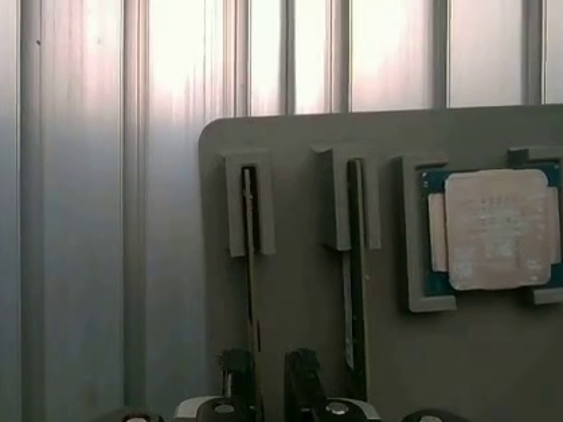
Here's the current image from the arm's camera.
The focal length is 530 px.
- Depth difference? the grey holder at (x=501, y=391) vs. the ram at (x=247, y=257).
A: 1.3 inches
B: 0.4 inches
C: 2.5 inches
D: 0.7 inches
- A
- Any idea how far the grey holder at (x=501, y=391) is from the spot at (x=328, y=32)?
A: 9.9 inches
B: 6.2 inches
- B
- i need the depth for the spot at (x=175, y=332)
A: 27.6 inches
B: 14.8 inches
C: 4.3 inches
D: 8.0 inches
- D
